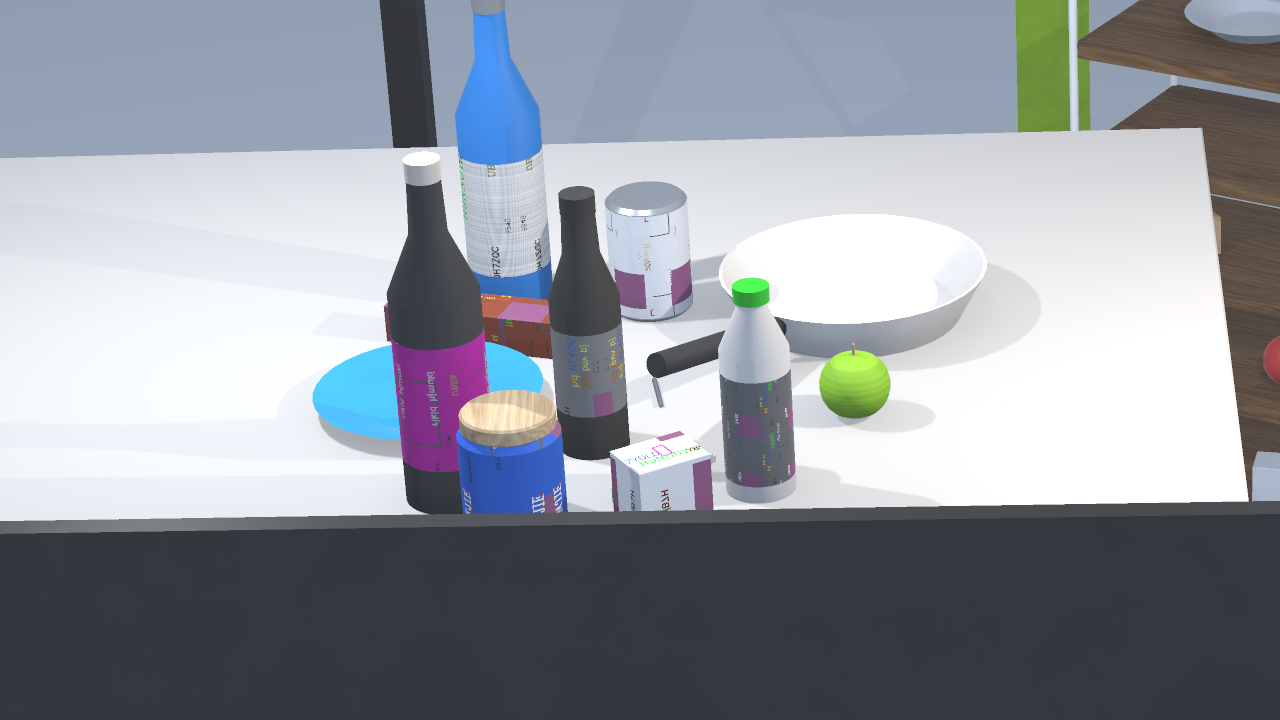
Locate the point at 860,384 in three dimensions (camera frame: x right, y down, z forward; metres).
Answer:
(0.186, 0.021, 3.296)

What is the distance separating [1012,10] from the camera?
6414 millimetres

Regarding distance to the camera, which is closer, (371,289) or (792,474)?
(792,474)

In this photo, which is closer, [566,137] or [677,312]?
[677,312]

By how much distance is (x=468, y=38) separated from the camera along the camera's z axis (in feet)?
21.16

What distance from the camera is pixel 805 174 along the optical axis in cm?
382.1

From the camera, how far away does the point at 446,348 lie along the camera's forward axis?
3150 mm

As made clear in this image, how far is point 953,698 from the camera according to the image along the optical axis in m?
2.86

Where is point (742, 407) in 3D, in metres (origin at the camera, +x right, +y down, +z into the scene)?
(0.083, 0.038, 3.164)

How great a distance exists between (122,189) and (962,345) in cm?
92.8

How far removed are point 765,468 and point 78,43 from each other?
3.57m

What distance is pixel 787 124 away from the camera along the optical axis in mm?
6024

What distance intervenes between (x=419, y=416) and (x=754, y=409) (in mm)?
272

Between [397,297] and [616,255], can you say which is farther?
[616,255]

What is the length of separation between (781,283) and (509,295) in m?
0.25

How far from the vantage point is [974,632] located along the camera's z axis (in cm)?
283.8

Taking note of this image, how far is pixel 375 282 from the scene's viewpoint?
364.9cm
